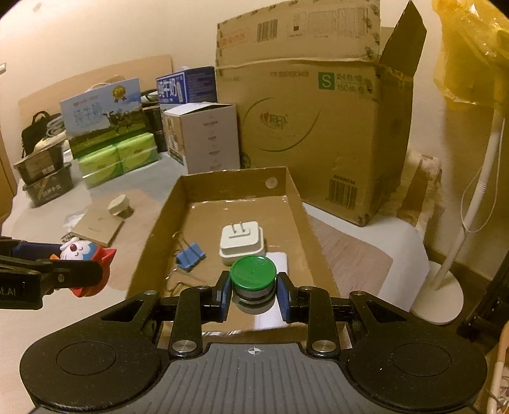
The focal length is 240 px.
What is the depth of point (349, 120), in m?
0.31
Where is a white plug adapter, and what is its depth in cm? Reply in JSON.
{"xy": [241, 239], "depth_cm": 32.9}
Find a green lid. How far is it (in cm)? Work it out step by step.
Location: (253, 273)
Edges: (230, 273), (276, 273)
Size in pixels = 276 - 230 = 46 px
Actual size ≈ 2.5 cm
Distance from the camera = focal length · actual size / size in pixels = 240 · 2.5 / 46 = 13.0 cm
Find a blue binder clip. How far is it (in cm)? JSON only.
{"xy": [188, 258], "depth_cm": 32.8}
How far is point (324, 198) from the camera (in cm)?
42.1
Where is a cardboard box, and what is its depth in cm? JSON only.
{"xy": [318, 82], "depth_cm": 31.7}
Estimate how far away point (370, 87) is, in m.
0.26
